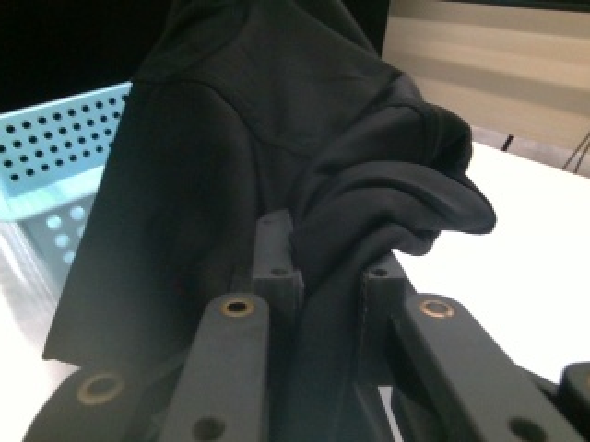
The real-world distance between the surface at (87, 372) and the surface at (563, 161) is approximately 162 centimeters.
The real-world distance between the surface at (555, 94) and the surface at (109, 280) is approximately 149 centimeters.
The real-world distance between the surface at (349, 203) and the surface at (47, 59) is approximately 86 centimeters.
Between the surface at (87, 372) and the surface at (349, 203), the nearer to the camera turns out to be the surface at (87, 372).
